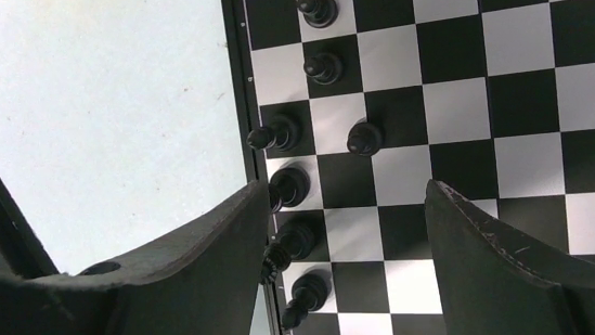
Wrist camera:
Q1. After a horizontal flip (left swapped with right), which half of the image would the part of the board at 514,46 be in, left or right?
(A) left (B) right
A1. (A) left

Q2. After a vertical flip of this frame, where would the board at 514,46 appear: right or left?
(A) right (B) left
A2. (A) right

